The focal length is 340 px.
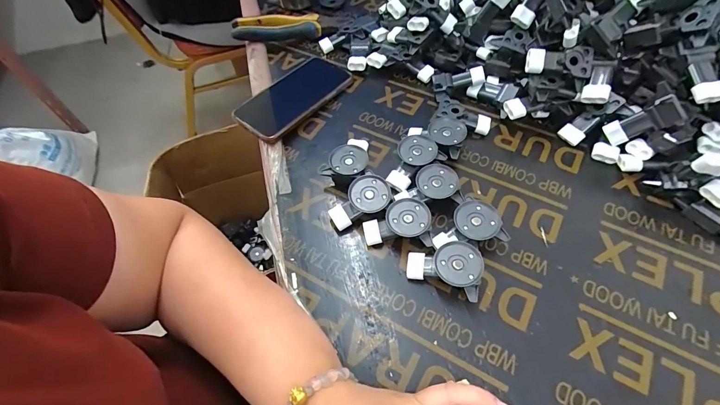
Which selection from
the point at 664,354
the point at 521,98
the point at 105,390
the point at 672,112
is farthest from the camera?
the point at 521,98

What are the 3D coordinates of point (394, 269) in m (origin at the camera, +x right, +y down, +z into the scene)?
(0.035, 0.066, 0.341)

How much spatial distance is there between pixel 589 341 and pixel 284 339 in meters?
0.256

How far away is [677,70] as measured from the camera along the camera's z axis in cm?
35.0

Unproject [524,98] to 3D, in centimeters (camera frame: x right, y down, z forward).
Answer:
(19.9, -12.6, 41.7)

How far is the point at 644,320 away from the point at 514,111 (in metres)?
0.244

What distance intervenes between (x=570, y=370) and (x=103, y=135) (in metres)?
1.940

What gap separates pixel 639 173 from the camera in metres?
0.378

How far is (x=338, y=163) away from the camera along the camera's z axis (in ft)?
1.248

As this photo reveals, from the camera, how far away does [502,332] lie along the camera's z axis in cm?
30.4

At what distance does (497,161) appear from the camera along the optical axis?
401mm

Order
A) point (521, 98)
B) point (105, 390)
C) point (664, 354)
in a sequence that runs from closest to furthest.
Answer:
point (105, 390) → point (664, 354) → point (521, 98)

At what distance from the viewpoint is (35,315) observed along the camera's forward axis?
0.192 meters

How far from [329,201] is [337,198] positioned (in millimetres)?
10

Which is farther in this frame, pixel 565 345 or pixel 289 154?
pixel 289 154

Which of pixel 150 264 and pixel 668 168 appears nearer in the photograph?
pixel 150 264

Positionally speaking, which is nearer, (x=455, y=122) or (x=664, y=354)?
(x=664, y=354)

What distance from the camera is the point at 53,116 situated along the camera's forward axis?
130.9 cm

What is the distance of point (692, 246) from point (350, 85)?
42.4 cm

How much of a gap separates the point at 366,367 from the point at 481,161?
258 millimetres

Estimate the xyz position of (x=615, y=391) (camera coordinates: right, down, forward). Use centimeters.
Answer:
(20.3, 15.1, 27.4)

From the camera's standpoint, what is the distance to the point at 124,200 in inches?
11.94

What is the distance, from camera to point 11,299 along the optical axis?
7.15 inches
